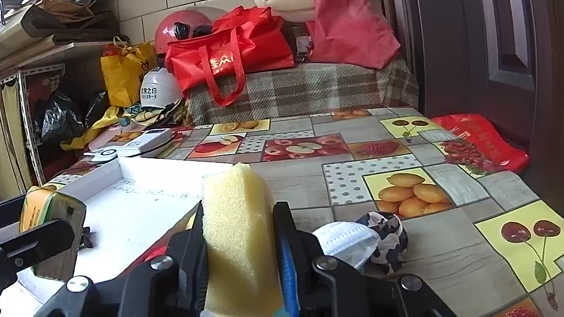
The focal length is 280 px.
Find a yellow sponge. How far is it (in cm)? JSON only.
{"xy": [243, 290], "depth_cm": 8.3}
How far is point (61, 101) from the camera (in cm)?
105.7
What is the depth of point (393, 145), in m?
0.465
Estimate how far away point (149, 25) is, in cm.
122.5
